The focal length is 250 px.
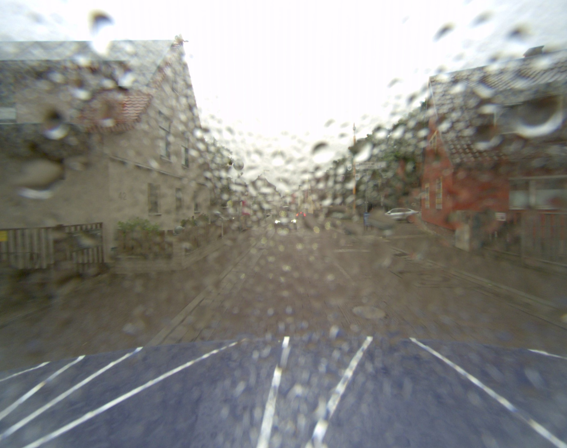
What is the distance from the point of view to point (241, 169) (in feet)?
42.8

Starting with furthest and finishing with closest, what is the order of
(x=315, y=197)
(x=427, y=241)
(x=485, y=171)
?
1. (x=315, y=197)
2. (x=427, y=241)
3. (x=485, y=171)

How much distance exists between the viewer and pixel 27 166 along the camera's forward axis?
5765 mm

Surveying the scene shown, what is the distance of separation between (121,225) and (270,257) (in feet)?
15.1

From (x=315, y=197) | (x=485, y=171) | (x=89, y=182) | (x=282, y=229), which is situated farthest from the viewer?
(x=315, y=197)

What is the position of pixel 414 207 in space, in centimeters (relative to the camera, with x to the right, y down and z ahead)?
(1600, -207, 2973)

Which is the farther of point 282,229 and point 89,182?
point 282,229

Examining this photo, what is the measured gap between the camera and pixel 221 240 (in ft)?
32.2

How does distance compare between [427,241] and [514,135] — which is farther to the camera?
[427,241]

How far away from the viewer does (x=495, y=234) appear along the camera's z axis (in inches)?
272

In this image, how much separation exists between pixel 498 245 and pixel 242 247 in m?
8.81

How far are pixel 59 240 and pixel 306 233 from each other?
47.6 ft

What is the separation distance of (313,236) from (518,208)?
993 centimetres

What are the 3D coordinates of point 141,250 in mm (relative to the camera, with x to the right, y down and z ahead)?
(-3429, 621, 6042)

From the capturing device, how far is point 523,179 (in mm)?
7831

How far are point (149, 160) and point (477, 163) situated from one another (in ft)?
35.3

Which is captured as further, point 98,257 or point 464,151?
point 464,151

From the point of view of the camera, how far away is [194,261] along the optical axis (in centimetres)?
696

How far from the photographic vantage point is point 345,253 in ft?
31.7

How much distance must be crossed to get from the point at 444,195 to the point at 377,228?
1165 cm

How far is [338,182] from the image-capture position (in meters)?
35.0

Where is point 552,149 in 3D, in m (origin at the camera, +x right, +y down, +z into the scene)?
(8.46, -2.33, 7.51)

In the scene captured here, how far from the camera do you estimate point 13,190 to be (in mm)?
5817
